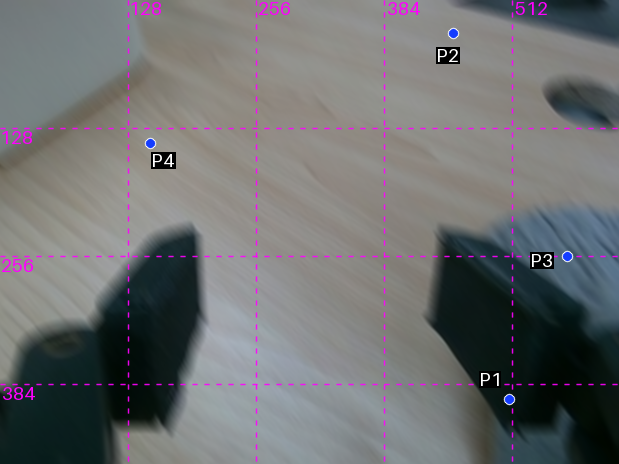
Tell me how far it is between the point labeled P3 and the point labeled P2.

24.3 centimetres

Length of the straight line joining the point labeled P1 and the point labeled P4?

24.7 centimetres

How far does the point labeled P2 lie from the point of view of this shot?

34.1 centimetres

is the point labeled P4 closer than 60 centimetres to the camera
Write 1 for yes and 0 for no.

1

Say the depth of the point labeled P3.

16.6 centimetres

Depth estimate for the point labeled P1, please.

7.6 centimetres

